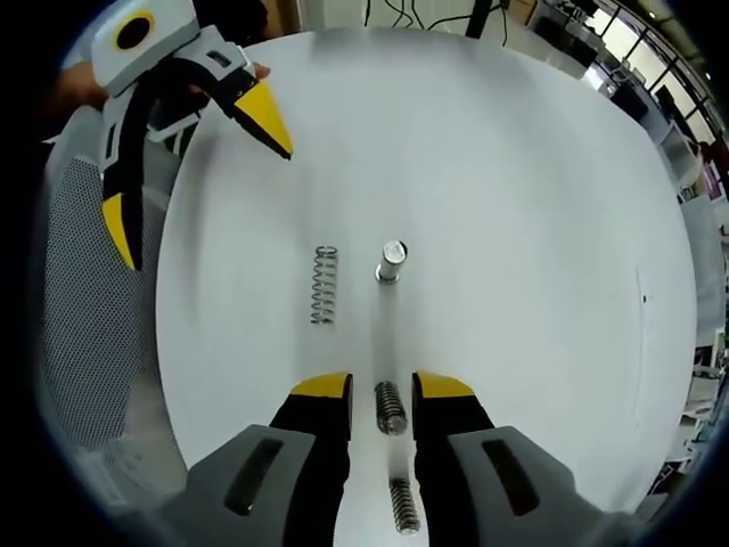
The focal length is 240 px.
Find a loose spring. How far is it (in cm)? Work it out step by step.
Position in the image: (325, 286)
Edges: (322, 324), (325, 245)
Span in pixels = √((325 − 322)² + (324 − 245)²) = 79 px
Physical span ≈ 5.5 cm
Distance = focal length × physical span ÷ span in pixels = 240 × 5.5 ÷ 79 = 16.7 cm
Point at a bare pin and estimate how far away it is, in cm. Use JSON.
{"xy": [390, 260], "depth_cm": 11.1}
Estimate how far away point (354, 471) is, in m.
0.13
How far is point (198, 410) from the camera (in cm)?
13.6
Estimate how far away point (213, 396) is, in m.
0.14
